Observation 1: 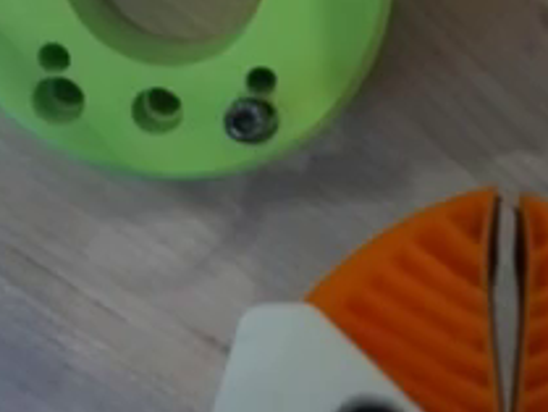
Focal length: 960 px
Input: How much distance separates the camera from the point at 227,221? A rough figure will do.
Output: 235 mm
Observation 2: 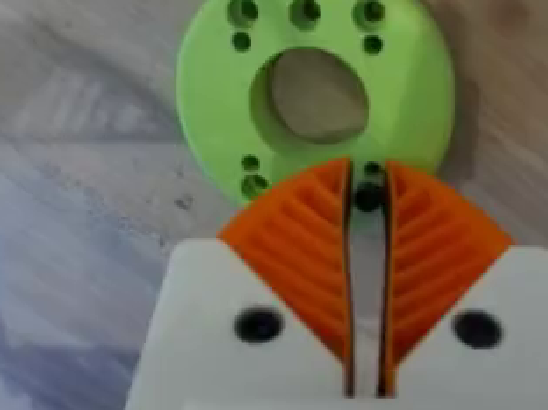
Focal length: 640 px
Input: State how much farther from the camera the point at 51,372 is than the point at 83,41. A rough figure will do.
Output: 67 mm
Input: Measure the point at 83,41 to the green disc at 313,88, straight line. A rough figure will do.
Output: 85 mm
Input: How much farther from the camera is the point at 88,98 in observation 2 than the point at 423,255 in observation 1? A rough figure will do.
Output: 86 mm
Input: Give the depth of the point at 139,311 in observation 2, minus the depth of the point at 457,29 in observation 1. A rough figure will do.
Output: 64 mm
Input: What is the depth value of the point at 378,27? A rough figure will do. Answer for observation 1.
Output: 195 mm
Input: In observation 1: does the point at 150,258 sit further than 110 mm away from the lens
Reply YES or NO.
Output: YES
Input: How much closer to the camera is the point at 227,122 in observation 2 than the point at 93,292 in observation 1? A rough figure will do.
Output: 43 mm
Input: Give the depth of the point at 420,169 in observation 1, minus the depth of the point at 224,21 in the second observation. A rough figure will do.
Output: 34 mm
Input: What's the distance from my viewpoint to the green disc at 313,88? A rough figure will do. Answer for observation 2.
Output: 215 mm
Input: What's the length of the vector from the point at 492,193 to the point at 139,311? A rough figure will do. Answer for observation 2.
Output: 150 mm
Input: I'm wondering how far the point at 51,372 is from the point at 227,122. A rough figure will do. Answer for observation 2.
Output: 163 mm
